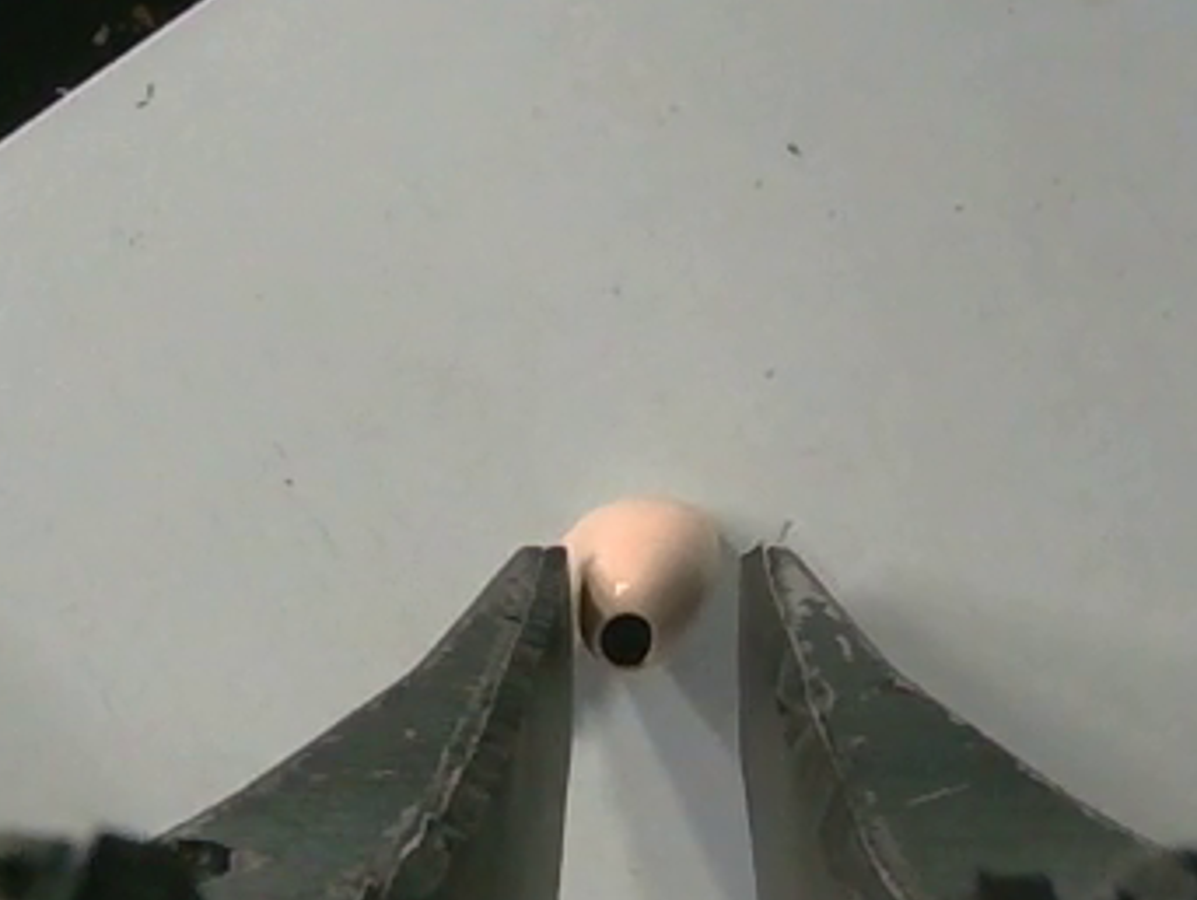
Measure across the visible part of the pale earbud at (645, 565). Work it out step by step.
Real size: about 1.6 cm
Opposite edges: (635, 498), (660, 657)
Size in the image = sqrt((660 - 635)^2 + (657 - 498)^2) = 161 px
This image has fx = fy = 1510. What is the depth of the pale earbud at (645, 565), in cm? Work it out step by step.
Distance = focal length * real size / size in the image = 1510 * 1.6 / 161 = 15.0 cm
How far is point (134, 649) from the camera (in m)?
0.17
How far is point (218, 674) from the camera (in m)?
0.17
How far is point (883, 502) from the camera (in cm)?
15.2
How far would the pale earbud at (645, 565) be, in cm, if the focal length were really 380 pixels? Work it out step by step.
Distance = focal length * real size / size in the image = 380 * 1.6 / 161 = 3.8 cm
